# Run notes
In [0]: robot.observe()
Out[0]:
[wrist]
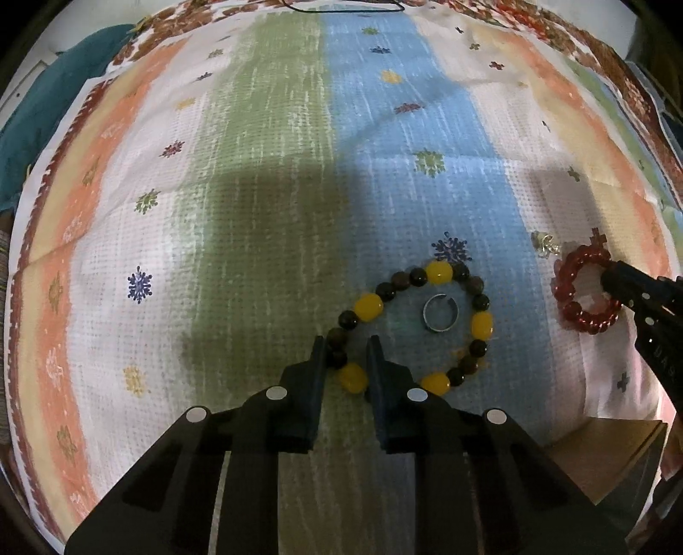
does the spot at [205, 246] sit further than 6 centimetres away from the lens Yep.
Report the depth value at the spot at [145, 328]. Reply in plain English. From the viewpoint of this photo, the spot at [145, 328] is 11.7 centimetres away.
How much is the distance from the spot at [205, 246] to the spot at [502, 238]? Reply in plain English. distance from the spot at [205, 246] to the spot at [502, 238] is roughly 17.1 centimetres
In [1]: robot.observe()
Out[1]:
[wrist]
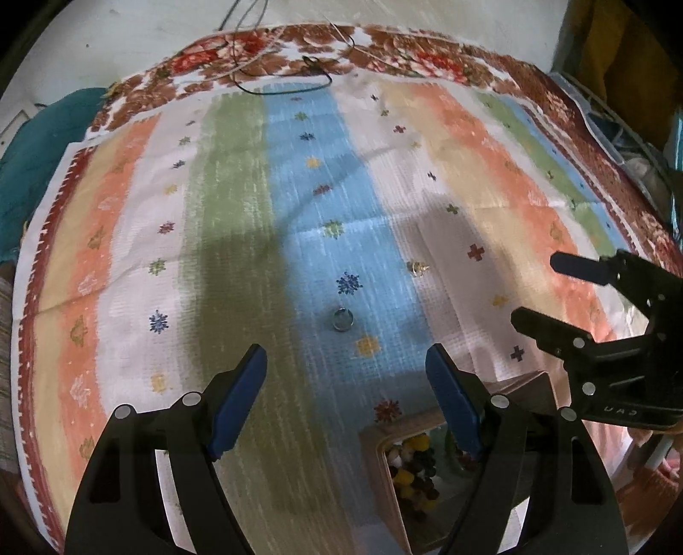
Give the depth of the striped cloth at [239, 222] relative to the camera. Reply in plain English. The range from the camera to the striped cloth at [239, 222] is 25.4 centimetres.
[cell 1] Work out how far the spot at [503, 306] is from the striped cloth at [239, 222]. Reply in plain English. As the crow flies, the spot at [503, 306] to the striped cloth at [239, 222] is 28.8 centimetres.
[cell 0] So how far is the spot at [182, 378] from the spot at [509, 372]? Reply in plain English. The actual distance between the spot at [182, 378] and the spot at [509, 372] is close to 17.2 centimetres.
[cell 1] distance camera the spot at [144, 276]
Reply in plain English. The distance between the lens and the spot at [144, 276] is 21.3 centimetres.
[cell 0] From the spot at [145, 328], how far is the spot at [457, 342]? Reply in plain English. Between the spot at [145, 328] and the spot at [457, 342], the distance is 17.1 centimetres.
